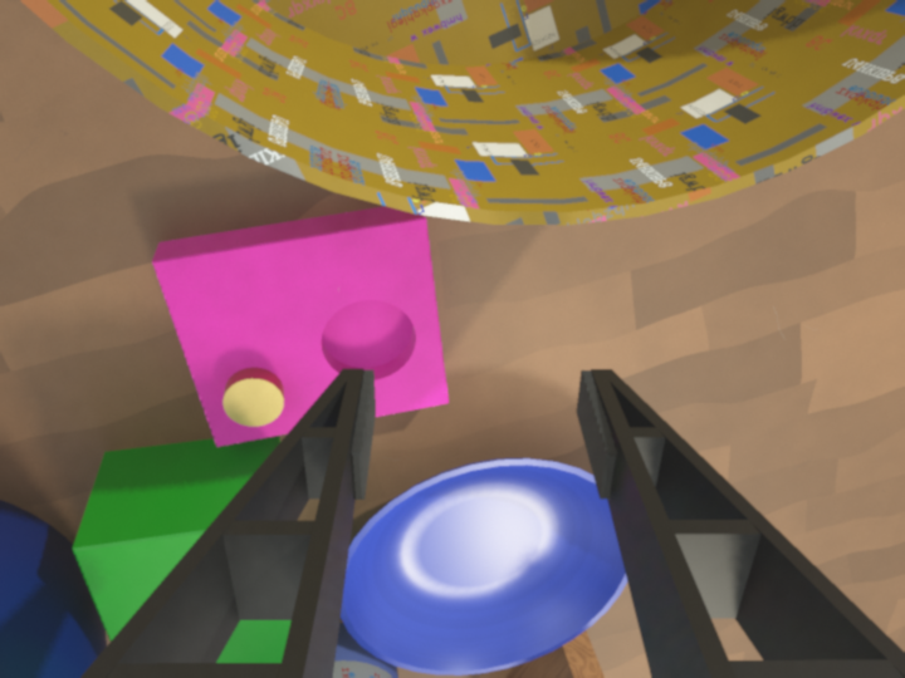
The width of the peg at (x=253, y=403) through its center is 2 cm.
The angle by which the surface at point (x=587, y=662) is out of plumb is 0°.
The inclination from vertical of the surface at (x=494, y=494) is 90°.
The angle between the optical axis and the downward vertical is 33°.
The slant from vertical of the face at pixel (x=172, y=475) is 0°.
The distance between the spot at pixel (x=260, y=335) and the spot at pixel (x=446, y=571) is 16 cm.
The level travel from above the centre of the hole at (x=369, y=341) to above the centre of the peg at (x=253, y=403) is 4 cm.
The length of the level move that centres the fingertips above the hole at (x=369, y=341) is 5 cm.
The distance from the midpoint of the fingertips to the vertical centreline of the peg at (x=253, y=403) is 9 cm.
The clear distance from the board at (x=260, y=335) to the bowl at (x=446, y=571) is 3 cm.
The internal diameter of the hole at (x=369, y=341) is 3 cm.
